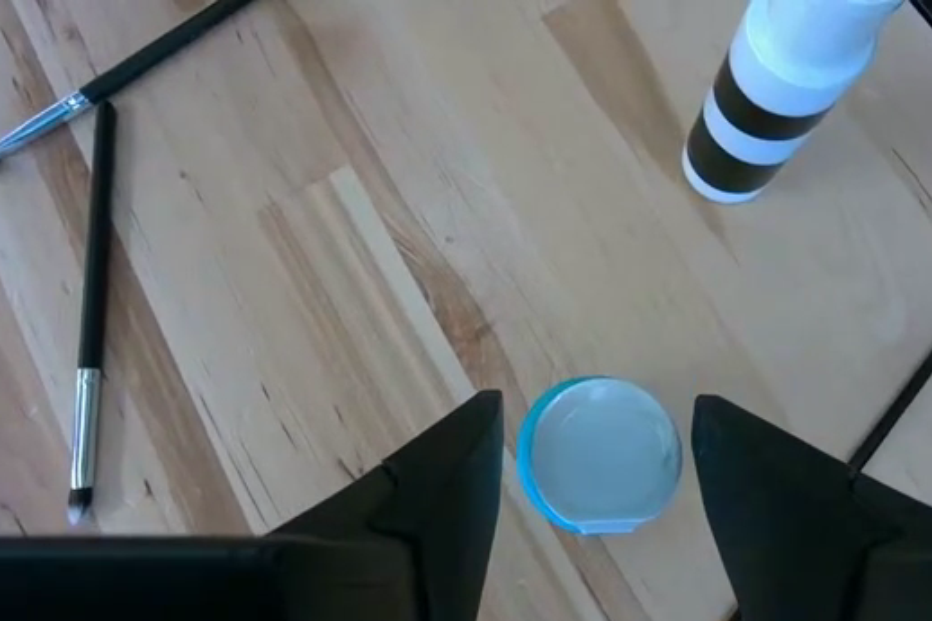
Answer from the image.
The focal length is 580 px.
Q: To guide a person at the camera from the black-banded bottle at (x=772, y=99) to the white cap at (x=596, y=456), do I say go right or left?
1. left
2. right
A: 1.
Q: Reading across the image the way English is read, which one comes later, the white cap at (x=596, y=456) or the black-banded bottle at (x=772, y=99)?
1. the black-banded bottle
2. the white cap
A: 1.
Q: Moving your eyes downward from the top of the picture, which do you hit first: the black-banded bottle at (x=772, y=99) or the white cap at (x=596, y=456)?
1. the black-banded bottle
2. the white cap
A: 1.
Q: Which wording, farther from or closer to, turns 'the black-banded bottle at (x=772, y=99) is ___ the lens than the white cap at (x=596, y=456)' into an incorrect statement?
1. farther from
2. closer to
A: 2.
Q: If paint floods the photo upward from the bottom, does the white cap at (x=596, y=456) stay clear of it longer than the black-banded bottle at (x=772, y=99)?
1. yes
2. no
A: 2.
